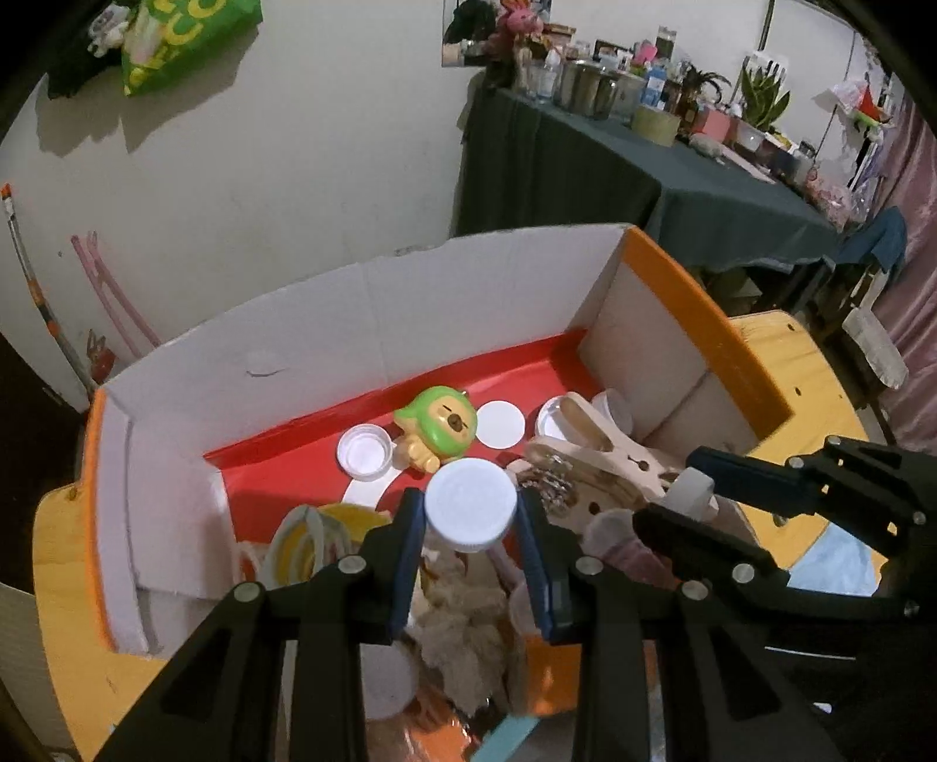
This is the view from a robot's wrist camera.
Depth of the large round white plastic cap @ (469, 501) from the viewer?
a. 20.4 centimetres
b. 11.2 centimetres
b
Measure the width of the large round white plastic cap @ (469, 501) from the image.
3.0 centimetres.
